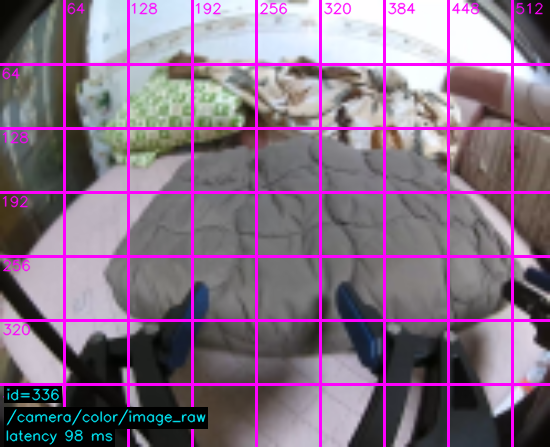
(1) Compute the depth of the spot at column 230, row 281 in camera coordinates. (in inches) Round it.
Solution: 6 inches.
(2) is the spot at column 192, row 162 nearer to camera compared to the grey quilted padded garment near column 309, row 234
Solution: No.
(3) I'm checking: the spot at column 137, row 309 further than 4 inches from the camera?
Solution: Yes.
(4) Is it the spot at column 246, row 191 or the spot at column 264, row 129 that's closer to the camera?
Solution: The spot at column 246, row 191.
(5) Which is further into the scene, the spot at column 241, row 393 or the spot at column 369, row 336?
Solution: The spot at column 241, row 393.
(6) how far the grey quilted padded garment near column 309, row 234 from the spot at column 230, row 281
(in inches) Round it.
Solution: 3 inches.
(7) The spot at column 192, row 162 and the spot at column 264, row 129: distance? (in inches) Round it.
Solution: 14 inches.
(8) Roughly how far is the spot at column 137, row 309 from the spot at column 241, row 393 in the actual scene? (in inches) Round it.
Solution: 5 inches.
